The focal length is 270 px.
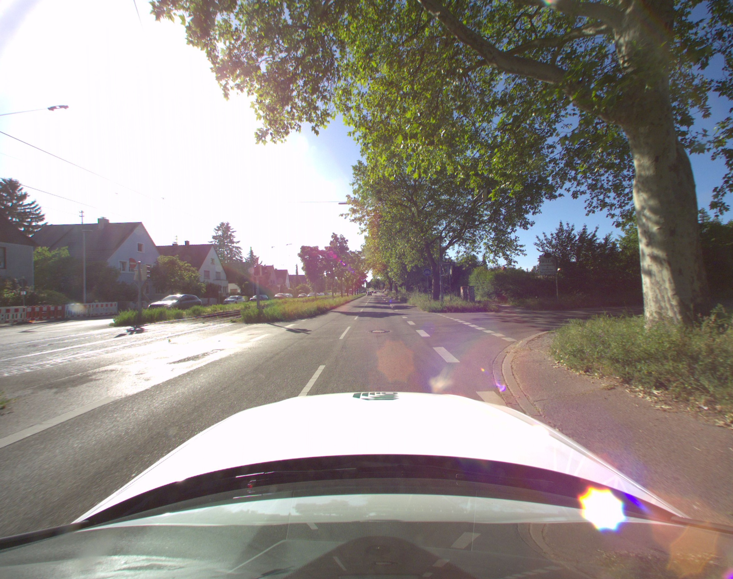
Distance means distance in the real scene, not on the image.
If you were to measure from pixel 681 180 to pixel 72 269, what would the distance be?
133ft

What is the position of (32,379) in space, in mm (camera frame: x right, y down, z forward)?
(-6058, 1611, 4897)

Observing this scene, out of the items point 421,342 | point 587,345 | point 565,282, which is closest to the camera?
point 587,345

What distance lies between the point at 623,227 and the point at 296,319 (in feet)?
85.0

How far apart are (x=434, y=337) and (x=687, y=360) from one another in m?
5.17

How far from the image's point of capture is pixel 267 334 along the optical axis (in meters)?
9.84

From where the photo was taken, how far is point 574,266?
18085 mm

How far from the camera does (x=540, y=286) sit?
18.1 metres

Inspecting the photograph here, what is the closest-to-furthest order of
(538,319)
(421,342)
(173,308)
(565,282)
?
(421,342) < (538,319) < (565,282) < (173,308)

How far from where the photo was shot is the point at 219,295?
4307 centimetres

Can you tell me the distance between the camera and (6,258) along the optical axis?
22.8 m

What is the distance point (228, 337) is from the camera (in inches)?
369

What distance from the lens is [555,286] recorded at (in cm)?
1810

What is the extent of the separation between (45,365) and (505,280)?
22.1 metres

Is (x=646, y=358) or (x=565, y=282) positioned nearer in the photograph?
(x=646, y=358)

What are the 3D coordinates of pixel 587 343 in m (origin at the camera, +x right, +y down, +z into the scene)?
(3.61, 0.91, 4.59)

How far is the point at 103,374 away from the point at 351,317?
35.5ft

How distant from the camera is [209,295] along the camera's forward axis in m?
42.1

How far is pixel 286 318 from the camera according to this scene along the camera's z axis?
1493 cm

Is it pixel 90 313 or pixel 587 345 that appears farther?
pixel 90 313

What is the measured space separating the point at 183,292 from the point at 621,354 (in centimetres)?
4284

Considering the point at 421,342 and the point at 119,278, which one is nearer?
the point at 421,342

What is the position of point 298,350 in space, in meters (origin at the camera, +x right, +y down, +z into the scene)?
(-1.85, 1.56, 6.91)
